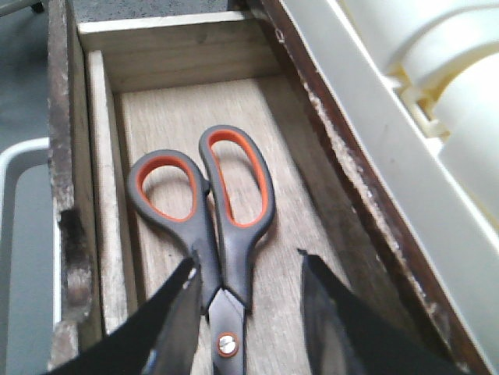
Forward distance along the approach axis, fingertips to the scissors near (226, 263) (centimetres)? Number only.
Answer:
6.4
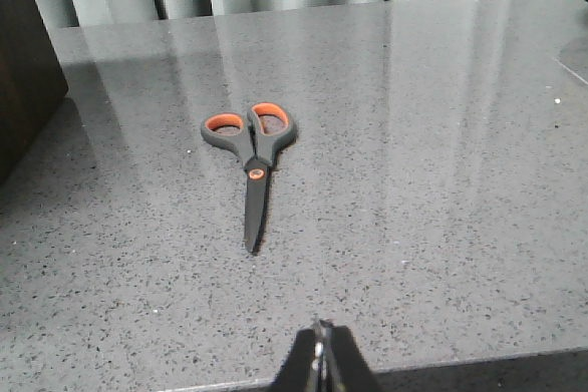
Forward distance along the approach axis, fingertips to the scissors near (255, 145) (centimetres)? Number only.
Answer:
30.5
